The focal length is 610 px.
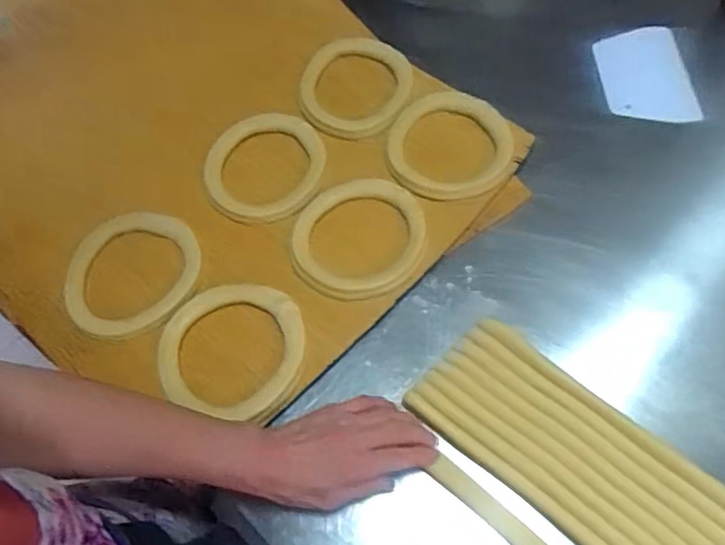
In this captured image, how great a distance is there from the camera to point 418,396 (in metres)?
0.572

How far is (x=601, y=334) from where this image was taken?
60.3cm

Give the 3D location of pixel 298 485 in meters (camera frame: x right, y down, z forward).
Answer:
(-0.052, 0.172, 0.491)

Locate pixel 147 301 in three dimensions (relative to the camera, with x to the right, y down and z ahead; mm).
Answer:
(-232, 31, 658)

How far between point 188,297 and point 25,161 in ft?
1.020

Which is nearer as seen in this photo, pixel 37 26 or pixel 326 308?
pixel 326 308

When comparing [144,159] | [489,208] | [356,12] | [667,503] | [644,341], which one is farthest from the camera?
[356,12]

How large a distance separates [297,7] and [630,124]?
0.471 m

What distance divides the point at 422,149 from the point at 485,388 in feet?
0.991

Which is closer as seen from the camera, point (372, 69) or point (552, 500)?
point (552, 500)

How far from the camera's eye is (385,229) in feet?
2.161

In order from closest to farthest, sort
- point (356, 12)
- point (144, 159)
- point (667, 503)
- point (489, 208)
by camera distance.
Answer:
point (667, 503) < point (489, 208) < point (144, 159) < point (356, 12)

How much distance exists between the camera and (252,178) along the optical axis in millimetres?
714

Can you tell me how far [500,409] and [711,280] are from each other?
26.8 centimetres

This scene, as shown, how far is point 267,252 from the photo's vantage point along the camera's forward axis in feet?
2.193

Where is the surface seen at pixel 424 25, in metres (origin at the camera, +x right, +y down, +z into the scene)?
(0.085, -0.340, 0.837)

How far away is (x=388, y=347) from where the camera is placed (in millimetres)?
618

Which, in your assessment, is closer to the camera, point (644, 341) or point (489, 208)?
point (644, 341)

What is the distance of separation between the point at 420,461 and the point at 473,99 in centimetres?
43.3

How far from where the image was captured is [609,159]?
2.330 ft

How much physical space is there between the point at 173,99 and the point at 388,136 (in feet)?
0.950

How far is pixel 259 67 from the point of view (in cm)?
79.6

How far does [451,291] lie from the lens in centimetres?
64.2
